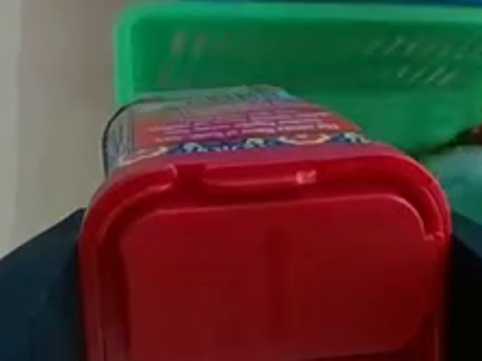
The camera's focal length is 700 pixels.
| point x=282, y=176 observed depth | 8 cm. |
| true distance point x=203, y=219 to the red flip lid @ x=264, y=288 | 1 cm. |
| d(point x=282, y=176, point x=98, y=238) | 2 cm. |
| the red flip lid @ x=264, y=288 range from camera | 8 cm. |
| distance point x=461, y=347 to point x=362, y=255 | 2 cm. |
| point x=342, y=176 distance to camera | 8 cm. |
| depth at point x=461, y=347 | 9 cm. |
